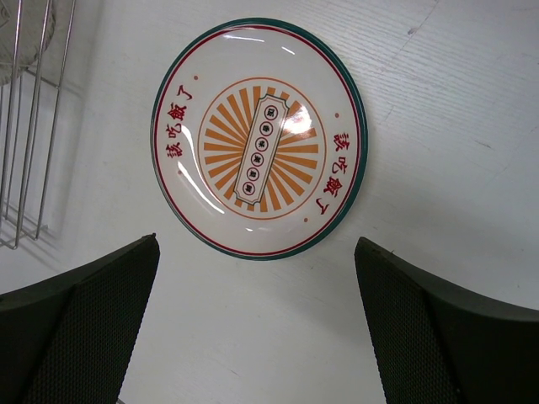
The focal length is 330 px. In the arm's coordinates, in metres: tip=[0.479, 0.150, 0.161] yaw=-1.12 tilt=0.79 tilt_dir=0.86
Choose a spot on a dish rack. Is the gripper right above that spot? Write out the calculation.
Dish rack: at (29, 21)
Going straight down, the gripper lands at: (320, 203)
Gap right in the image: about -0.283 m
Gap up in the image: about 0.160 m
Image right, in the arm's axes = (cos(yaw), sin(yaw)) = (cos(-1.12), sin(-1.12)) = (0.436, -0.900)
Image up, in the arm's axes = (-sin(yaw), cos(yaw)) = (0.900, 0.436)
Move = gap right * image right + gap up * image up = -0.283 * (0.436, -0.900) + 0.160 * (0.900, 0.436) = (0.021, 0.324) m
Goal = tip + move = (0.479, 0.150) + (0.021, 0.324) = (0.500, 0.474) m
Distance to move = sqrt(0.021^2 + 0.324^2) = 0.325 m
Lined up (within 0.02 m)? 0.325 >= 0.02, so no
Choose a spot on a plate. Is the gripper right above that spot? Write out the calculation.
Plate: at (258, 122)
Going straight down, the gripper lands at: (320, 203)
Gap right in the image: about -0.056 m
Gap up in the image: about 0.064 m
Image right, in the arm's axes = (cos(yaw), sin(yaw)) = (cos(-1.12), sin(-1.12)) = (0.436, -0.900)
Image up, in the arm's axes = (-sin(yaw), cos(yaw)) = (0.900, 0.436)
Move = gap right * image right + gap up * image up = -0.056 * (0.436, -0.900) + 0.064 * (0.900, 0.436) = (0.033, 0.078) m
Goal = tip + move = (0.479, 0.150) + (0.033, 0.078) = (0.512, 0.228) m
Distance to move = sqrt(0.033^2 + 0.078^2) = 0.085 m
Lined up (within 0.02 m)? 0.085 >= 0.02, so no
